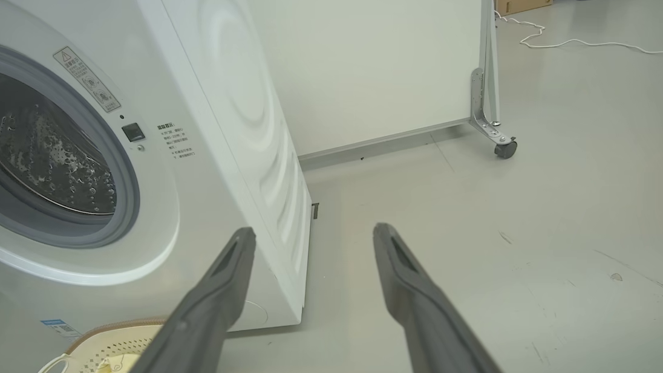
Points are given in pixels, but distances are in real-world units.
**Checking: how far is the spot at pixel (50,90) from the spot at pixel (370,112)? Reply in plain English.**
81.8 cm

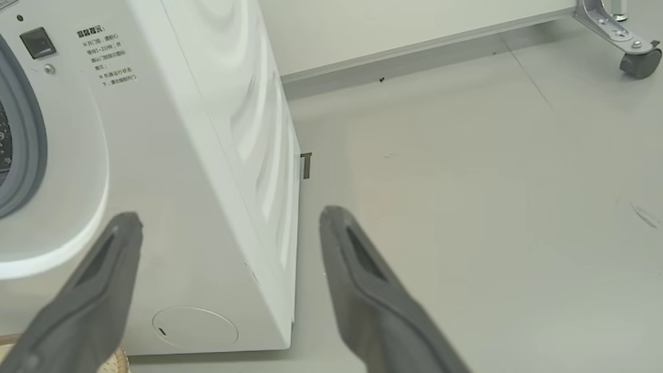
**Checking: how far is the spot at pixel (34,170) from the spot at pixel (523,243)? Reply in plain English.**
61.3 cm

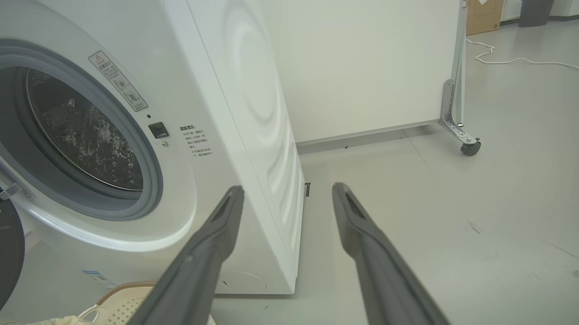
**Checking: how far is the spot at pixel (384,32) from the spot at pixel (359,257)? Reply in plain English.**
85.7 cm

